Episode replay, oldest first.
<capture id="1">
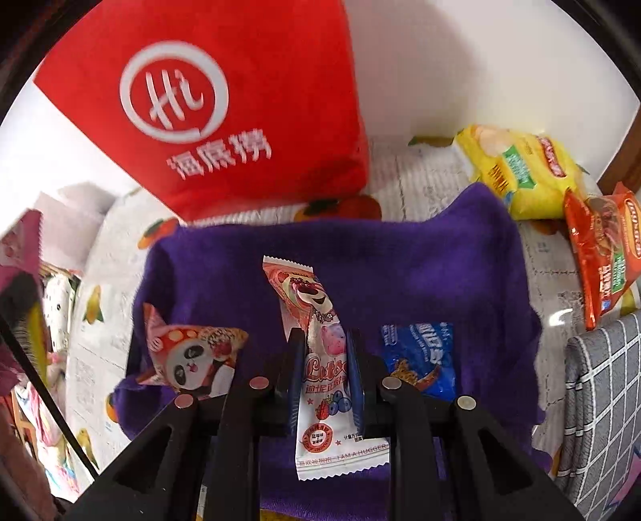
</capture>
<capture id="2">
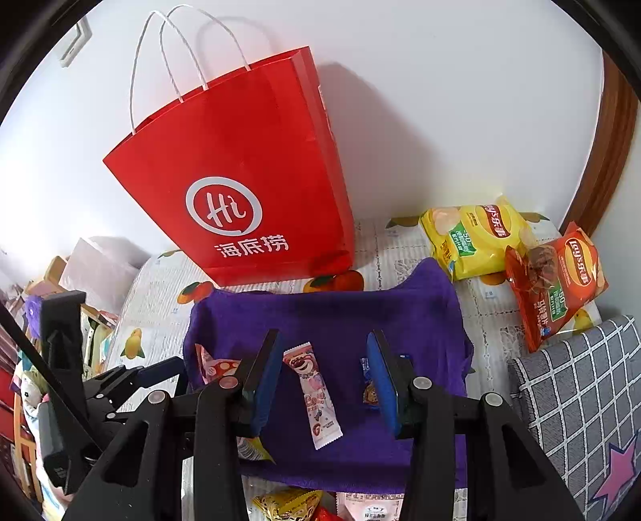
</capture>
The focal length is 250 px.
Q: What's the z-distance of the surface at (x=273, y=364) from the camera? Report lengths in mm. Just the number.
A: 92
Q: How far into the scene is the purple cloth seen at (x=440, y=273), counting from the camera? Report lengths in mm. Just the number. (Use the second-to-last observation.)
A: 173
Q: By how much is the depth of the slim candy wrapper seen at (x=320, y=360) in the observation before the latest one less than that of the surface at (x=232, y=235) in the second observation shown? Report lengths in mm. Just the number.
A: 161
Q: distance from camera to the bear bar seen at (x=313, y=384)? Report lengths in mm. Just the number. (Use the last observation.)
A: 225
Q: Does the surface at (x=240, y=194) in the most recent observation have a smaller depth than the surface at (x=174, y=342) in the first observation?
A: No
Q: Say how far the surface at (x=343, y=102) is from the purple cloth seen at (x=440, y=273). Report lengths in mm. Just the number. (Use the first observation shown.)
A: 138
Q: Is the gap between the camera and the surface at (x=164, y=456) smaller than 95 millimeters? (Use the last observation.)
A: Yes
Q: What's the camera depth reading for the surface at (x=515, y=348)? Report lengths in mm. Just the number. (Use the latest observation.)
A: 216
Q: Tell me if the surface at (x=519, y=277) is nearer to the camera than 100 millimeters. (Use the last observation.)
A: No
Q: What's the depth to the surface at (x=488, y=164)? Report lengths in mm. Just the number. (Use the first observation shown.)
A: 170
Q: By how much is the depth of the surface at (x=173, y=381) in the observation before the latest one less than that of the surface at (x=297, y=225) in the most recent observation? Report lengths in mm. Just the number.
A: 112
